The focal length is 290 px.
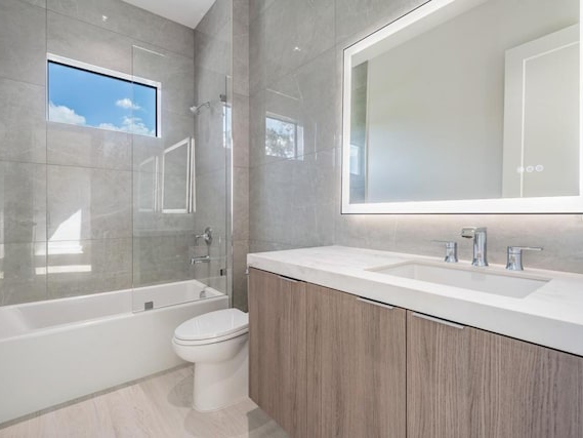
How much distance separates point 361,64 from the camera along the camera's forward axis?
163 cm

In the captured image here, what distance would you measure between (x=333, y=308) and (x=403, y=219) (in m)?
0.66

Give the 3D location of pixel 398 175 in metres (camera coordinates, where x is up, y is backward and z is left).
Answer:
(0.22, -1.48, -0.54)

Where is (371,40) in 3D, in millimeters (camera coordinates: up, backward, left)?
(952, -1555, -429)

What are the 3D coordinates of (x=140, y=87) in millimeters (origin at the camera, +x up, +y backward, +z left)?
(994, -2255, 1138)

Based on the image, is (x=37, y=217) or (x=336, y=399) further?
(x=37, y=217)

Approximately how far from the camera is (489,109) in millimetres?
1160

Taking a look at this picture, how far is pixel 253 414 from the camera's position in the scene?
166 centimetres

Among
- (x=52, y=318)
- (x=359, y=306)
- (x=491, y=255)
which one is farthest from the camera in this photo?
(x=52, y=318)

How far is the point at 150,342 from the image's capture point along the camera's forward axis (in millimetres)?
2075

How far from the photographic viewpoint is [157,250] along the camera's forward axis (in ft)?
7.62

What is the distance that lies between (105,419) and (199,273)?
41.5 inches

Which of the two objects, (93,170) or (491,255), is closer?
(491,255)

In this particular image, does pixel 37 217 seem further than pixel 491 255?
Yes

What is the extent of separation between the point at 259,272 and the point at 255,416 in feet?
2.92

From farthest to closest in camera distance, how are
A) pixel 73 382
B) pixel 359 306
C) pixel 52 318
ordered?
1. pixel 52 318
2. pixel 73 382
3. pixel 359 306

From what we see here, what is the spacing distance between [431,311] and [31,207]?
2865 millimetres

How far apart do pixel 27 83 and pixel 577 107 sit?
3.33 meters

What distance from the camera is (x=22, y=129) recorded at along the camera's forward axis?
229 centimetres

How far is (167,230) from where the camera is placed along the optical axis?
2.34 meters

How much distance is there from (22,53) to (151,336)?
2.34 meters

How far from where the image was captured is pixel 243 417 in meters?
1.64

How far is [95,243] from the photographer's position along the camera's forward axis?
101 inches
